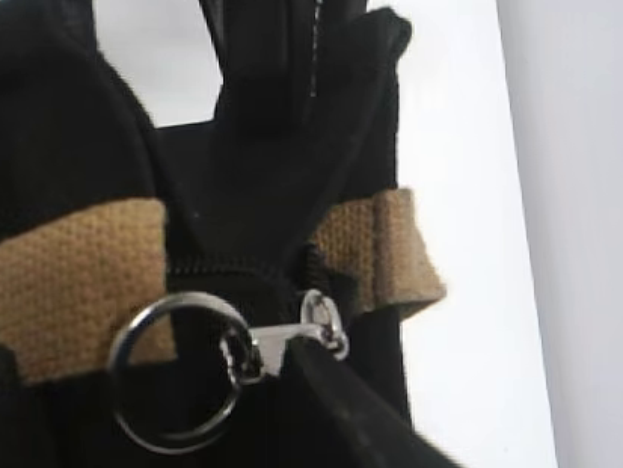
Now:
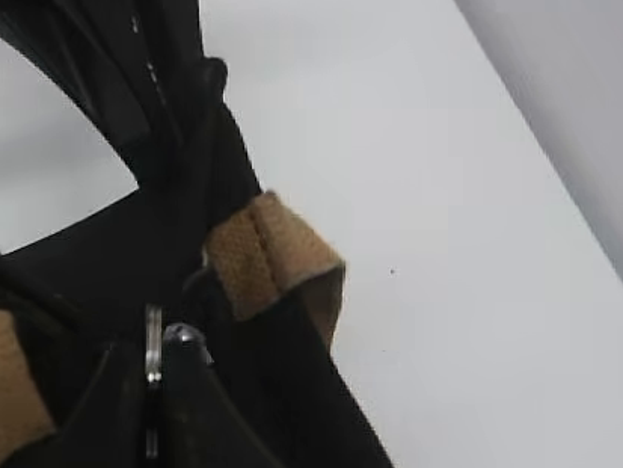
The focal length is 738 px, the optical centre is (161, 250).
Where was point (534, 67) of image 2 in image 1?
[552, 167]
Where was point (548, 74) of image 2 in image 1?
[562, 179]
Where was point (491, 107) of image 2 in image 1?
[500, 188]
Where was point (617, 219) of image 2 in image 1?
[568, 337]
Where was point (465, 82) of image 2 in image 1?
[487, 155]
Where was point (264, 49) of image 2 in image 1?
hidden
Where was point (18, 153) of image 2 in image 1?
hidden
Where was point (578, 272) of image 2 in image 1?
[517, 372]
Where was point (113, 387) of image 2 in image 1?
on the gripper
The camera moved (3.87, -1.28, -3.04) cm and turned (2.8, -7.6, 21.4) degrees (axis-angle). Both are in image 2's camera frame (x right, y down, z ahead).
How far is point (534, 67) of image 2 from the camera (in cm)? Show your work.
Match in image 1: (552, 167)
Lens distortion: small
Corrected for the turn = (552, 167) rotated by (-2.8, 7.6, -21.4) degrees = (624, 32)
Disparity in x = 624 - 534 = 90 px
Pixels from centre = 624 - 161 = 463 px
Depth = (focal length * move right - pixels from centre * move ahead) / disparity = (738 * 3.87 - 463 * (-3.04)) / 90 = (2856.06 - (-1407.52)) / 90 = 4263.58 / 90 = 47.4 cm
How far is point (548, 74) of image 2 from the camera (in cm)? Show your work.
Match in image 1: (562, 179)
Lens distortion: small
Corrected for the turn = (562, 179) rotated by (-2.8, 7.6, -21.4) degrees = (640, 40)
Disparity in x = 640 - 548 = 92 px
Pixels from centre = 640 - 161 = 479 px
Depth = (focal length * move right - pixels from centre * move ahead) / disparity = (738 * 3.87 - 479 * (-3.04)) / 92 = (2856.06 - (-1456.16)) / 92 = 4312.22 / 92 = 46.9 cm
